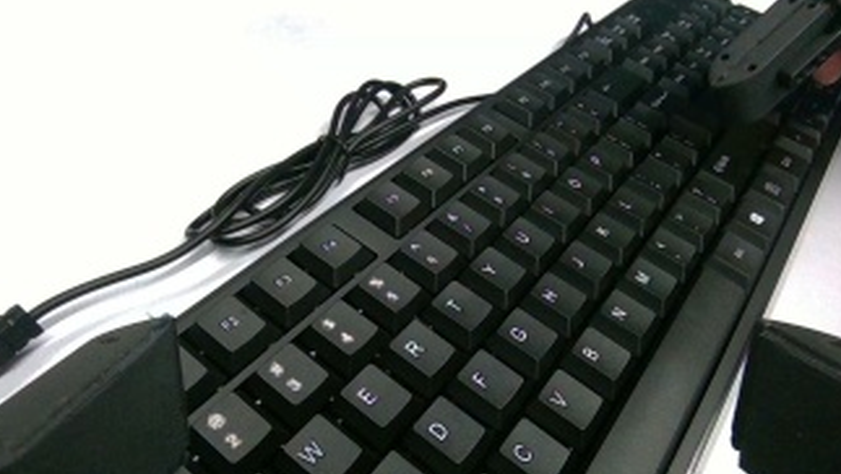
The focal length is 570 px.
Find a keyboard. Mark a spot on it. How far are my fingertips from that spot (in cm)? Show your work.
Where the fingertips would meet: at (456, 336), depth ≈ 11.4 cm
Keyboard: at (459, 363), depth ≈ 15.3 cm
Ahead = object depth - fingertip depth = 15.3 - 11.4 = 3.9 cm
Right of the fingertips ≈ 0.4 cm
Down from the fingertips ≈ 1.0 cm
Total distance = √(ahead² + right² + down²) = √(3.9² + 0.4² + 1.0²) = 4.0 cm
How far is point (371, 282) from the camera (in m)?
0.162
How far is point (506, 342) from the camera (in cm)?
15.6
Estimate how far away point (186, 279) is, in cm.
18.1
